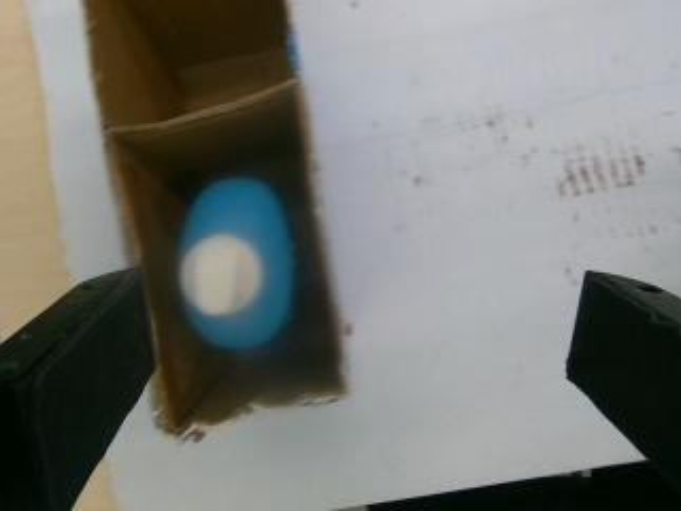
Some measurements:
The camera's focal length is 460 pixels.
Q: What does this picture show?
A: It shows a blurry view down into an open cardboard container holding a blue object with a round white part, with black gripper fingers at the left and right edges.
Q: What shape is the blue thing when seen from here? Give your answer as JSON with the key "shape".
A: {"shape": "oval"}
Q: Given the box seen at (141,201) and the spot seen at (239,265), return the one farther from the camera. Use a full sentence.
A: Of the box seen at (141,201) and the spot seen at (239,265), the one farther from the camera is the box.
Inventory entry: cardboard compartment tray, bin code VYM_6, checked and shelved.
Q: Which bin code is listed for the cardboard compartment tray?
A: The listed bin code is VYM_6.
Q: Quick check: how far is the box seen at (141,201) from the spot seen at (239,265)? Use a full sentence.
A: The segment joining the box seen at (141,201) and the spot seen at (239,265) has a length of 0.088 meters.
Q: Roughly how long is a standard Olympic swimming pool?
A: 50 metres
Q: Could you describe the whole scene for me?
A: An open cardboard container with a divider sits on a white surface marked with dark and reddish specks, and one compartment holds a rounded blue object with a white circular part. Black gripper fingers reach in from both sides. A strip of light wood-coloured surface shows along the left edge, and there is a dark area at the bottom right.
